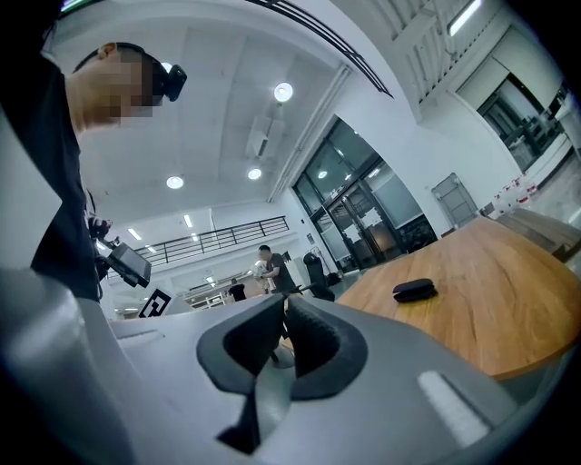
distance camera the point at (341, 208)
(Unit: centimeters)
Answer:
The point at (341, 208) sits about 408.4cm away.
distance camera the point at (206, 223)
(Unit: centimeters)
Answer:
The depth is 441.0cm.
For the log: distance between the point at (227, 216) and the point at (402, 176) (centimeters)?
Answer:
Estimated: 529.5cm.
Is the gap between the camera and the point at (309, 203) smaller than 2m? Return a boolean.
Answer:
false
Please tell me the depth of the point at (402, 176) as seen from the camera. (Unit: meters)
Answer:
That's 2.352m.
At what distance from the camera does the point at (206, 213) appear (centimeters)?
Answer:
Its depth is about 442.3cm.
